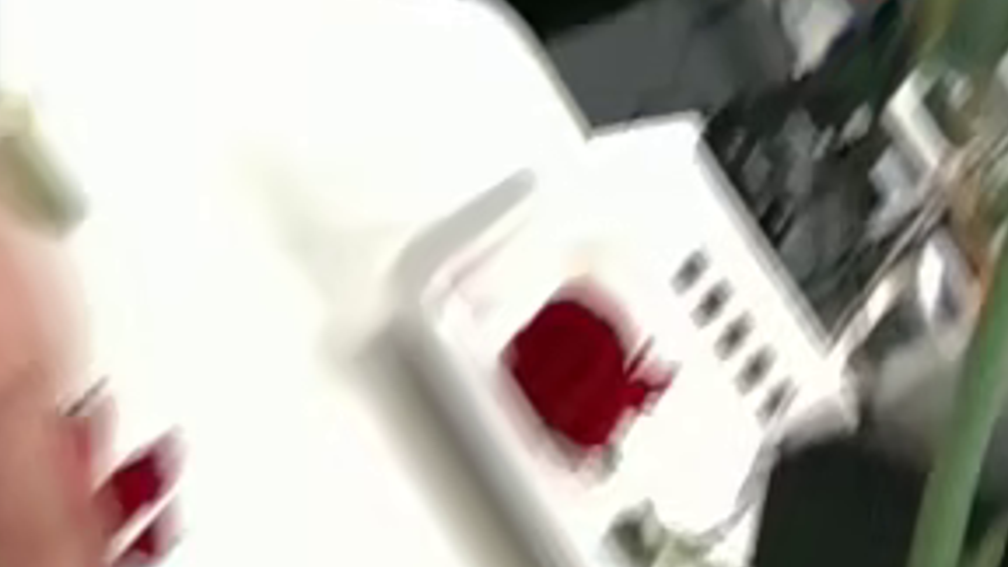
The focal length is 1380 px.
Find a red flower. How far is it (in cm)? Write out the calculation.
Position in the image: (579, 372)
Endpoints: (531, 323), (628, 420)
Span in the image = √((628 - 531)² + (420 - 323)²) = 137 px
True span ≈ 7.0 cm
Distance = focal length × true span / span in the image = 1380 × 7.0 / 137 = 70.5 cm
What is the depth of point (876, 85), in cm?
120.2
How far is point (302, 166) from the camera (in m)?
0.701
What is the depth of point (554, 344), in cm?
69.9
